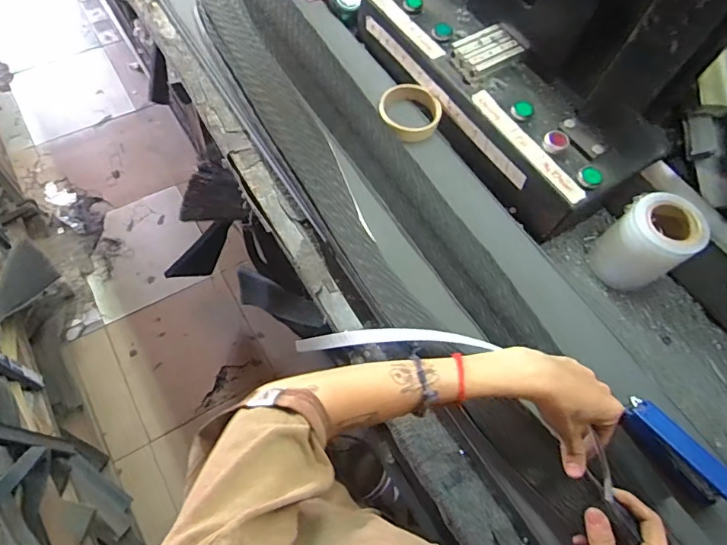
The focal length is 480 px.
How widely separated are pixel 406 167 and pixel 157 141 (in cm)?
162.3

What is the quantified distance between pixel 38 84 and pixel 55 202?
767 millimetres

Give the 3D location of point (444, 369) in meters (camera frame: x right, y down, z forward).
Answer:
(0.066, 0.080, 0.405)

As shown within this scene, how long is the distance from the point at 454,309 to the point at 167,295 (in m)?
1.315

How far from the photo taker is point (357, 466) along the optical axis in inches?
58.71

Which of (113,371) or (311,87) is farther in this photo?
(113,371)

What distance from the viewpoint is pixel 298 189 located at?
0.637 meters

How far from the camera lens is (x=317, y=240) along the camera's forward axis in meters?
0.631

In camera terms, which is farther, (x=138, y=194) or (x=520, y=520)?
(x=138, y=194)

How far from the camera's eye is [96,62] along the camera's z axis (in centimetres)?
222.2

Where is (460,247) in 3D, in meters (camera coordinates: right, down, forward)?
(0.119, -0.032, 0.611)

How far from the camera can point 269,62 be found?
0.718 m

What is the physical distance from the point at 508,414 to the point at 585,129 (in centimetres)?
37.6

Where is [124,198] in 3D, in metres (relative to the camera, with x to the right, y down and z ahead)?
(-0.958, -0.297, 1.841)

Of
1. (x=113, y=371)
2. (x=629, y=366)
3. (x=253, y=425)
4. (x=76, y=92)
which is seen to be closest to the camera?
(x=253, y=425)

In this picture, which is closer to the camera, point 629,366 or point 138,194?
point 629,366

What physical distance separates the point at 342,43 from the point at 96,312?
1.297 meters

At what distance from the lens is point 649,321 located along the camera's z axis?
25.13 inches

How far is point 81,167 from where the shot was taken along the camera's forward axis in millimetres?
1814

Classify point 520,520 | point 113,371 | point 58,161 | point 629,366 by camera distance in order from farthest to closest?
point 58,161 > point 113,371 > point 629,366 > point 520,520

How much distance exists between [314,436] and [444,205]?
1.213 ft

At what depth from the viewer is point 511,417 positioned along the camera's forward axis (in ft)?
1.602

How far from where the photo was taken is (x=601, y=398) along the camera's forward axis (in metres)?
0.434
